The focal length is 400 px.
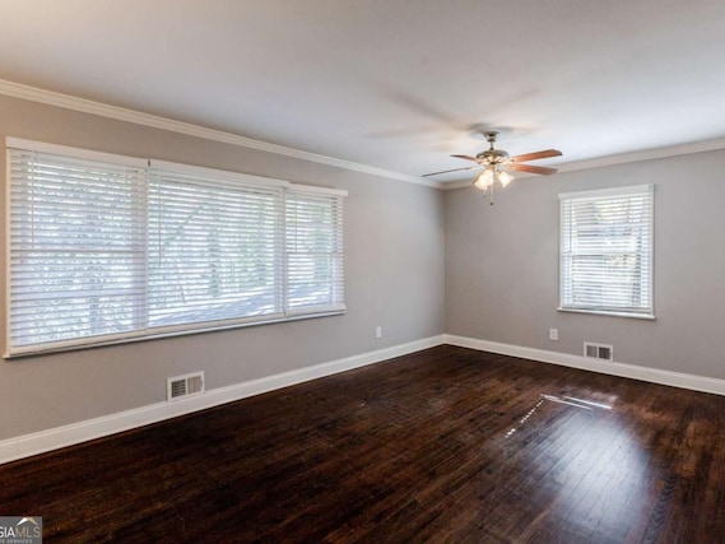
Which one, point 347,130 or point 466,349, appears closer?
point 347,130

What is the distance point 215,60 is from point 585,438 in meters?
3.69

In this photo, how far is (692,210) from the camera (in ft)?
13.3

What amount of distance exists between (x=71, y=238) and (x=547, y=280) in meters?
5.05

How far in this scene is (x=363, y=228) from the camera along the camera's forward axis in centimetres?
503

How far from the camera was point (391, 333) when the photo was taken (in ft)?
17.8

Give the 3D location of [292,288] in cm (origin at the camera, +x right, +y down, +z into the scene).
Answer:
(-76, 18, 432)

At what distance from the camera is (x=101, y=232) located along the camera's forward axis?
3064 mm

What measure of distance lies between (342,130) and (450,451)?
282 centimetres

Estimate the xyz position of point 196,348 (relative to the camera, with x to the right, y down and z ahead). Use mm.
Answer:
(-1505, 696, 3626)

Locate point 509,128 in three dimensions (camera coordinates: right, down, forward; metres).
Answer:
(1.32, -1.30, 3.56)

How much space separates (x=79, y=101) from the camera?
2.95 meters

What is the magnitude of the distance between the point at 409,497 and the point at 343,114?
109 inches

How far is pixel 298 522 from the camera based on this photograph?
2085mm

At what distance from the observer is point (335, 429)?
320 centimetres

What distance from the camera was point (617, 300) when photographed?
181 inches

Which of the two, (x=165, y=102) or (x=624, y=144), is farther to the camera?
(x=624, y=144)

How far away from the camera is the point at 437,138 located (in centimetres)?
383

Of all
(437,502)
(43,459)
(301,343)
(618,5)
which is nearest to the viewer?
(618,5)

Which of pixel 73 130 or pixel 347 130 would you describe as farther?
pixel 347 130

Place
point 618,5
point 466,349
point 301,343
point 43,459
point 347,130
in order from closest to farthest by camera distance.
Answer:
point 618,5, point 43,459, point 347,130, point 301,343, point 466,349

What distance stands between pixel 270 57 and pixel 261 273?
7.17 ft

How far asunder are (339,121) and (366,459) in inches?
105
